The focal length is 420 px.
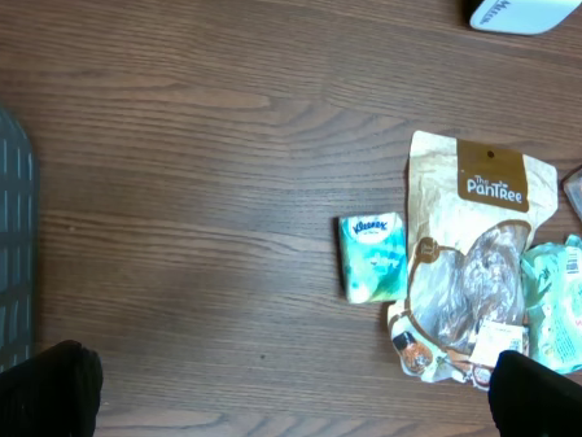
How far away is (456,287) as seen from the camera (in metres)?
0.38

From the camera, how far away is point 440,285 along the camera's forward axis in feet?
1.24

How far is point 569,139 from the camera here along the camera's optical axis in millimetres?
426

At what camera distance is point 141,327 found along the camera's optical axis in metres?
0.36

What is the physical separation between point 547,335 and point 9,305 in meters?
0.44

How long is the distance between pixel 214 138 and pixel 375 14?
194 millimetres

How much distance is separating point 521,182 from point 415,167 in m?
0.10

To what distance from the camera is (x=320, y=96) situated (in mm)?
390

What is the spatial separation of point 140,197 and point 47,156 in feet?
0.28

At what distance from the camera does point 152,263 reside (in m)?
0.36

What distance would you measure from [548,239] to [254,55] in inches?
13.33

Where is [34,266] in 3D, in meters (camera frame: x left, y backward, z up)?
(0.206, -0.335, -0.038)

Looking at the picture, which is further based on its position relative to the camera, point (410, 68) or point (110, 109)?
point (410, 68)

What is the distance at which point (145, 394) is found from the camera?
36.1cm

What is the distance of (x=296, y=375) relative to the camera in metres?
0.38

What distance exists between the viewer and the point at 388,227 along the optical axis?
1.174ft

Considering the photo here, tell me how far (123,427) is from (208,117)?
0.28m

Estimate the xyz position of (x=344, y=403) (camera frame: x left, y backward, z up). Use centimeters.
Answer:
(-4.9, -38.5, -17.0)

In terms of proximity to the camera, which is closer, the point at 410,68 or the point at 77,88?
the point at 77,88

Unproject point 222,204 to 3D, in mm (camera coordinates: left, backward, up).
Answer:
(61, -374, 13)

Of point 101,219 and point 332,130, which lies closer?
point 101,219
